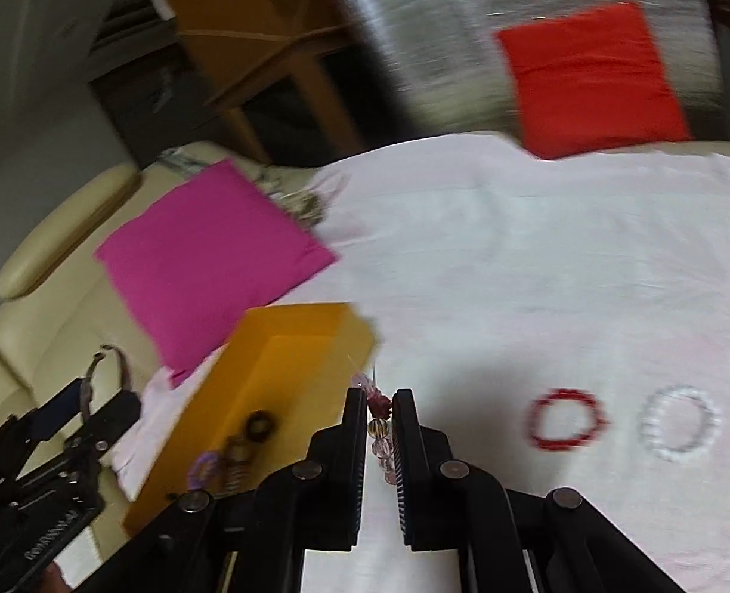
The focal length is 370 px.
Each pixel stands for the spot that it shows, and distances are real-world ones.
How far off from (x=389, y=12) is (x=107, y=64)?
4.454m

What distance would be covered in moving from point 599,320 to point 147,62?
535.0 cm

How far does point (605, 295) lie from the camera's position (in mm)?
311

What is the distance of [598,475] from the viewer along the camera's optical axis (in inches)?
7.88

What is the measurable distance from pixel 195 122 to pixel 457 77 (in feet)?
13.700

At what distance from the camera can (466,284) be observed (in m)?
0.436

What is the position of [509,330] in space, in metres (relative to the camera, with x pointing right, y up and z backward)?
(0.145, -0.034, -0.348)

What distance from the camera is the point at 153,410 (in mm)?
582

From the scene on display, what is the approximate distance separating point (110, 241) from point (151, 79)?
451.3 centimetres

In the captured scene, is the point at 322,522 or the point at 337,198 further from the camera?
the point at 337,198

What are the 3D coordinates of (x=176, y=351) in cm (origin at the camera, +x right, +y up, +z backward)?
(-33.7, -9.6, -58.9)

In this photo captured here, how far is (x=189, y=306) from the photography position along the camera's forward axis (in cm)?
59.6

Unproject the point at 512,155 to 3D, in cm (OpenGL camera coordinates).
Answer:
(27.7, 26.7, -61.6)

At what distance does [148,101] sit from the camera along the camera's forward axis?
357.1 cm

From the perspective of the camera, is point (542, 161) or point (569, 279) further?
point (542, 161)

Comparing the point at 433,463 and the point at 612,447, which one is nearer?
the point at 433,463

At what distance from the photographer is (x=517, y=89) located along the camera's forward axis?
72.7cm

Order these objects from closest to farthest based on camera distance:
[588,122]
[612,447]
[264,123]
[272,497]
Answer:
[272,497]
[612,447]
[588,122]
[264,123]

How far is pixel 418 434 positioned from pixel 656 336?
11.27 inches

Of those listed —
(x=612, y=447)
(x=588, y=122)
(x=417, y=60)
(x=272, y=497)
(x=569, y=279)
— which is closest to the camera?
(x=272, y=497)

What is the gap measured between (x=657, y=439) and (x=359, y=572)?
252mm

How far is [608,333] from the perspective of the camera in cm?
27.9

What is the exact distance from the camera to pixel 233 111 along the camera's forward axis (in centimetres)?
104.5
